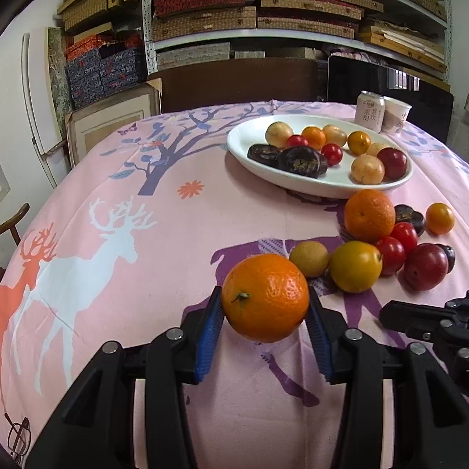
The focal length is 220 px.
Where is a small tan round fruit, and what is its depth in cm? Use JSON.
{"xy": [309, 256], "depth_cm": 15.2}
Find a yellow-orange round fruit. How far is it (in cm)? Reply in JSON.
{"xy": [265, 290], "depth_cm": 9.3}
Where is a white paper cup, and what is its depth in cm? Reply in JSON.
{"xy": [397, 109], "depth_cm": 36.0}
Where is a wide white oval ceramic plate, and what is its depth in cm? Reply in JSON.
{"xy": [335, 184], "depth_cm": 18.4}
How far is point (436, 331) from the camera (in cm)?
8.7
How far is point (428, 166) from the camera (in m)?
0.304
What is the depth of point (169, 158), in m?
0.305
